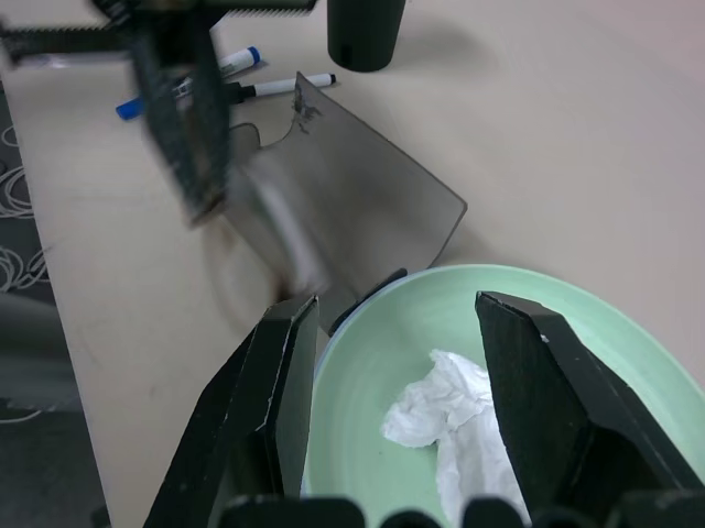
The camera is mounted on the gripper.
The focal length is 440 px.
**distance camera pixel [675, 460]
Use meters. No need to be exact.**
0.05

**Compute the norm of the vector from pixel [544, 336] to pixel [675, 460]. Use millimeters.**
22

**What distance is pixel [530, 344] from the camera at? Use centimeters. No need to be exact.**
7

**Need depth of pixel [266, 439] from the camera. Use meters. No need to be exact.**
0.06

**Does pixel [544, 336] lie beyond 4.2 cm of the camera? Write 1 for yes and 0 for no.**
1

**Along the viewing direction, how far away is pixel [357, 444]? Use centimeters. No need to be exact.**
16

